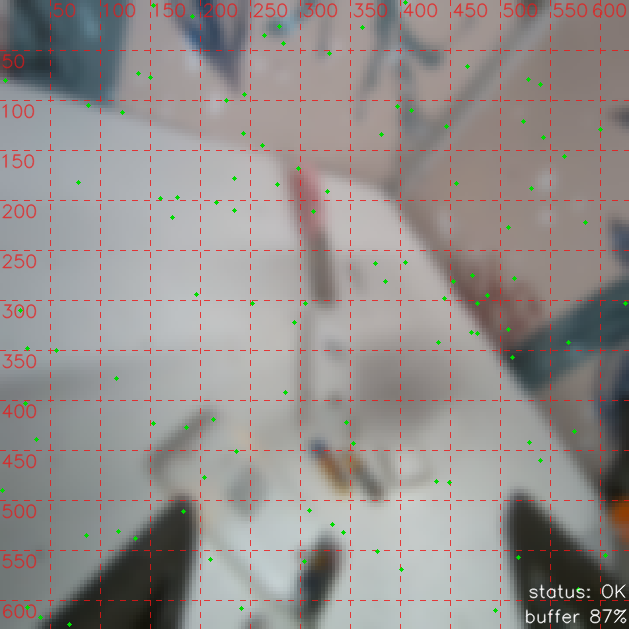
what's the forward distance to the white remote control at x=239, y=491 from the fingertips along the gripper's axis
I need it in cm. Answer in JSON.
{"result_cm": 8.6}
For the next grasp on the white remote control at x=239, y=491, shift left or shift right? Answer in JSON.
{"result": "left"}
